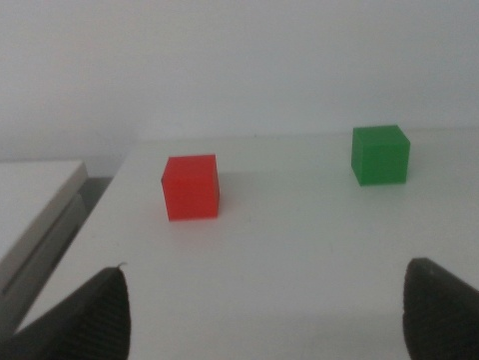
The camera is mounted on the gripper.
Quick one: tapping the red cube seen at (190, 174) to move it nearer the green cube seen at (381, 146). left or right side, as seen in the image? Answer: left
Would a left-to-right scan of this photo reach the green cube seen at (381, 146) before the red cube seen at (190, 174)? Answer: no
